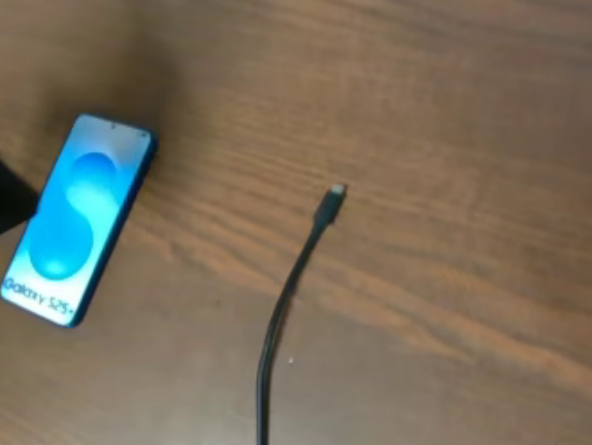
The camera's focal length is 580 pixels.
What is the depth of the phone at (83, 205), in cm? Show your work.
True size ~ 15.2 cm
Edge pixels: (36, 313), (120, 124)
Apparent size = sqrt((120 - 36)**2 + (313 - 124)**2) = 207 px
Distance from the camera = focal length * true size / apparent size = 580 * 15.2 / 207 = 42.6 cm
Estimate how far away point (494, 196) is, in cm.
35.3
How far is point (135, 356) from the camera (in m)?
0.405
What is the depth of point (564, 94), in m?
0.352
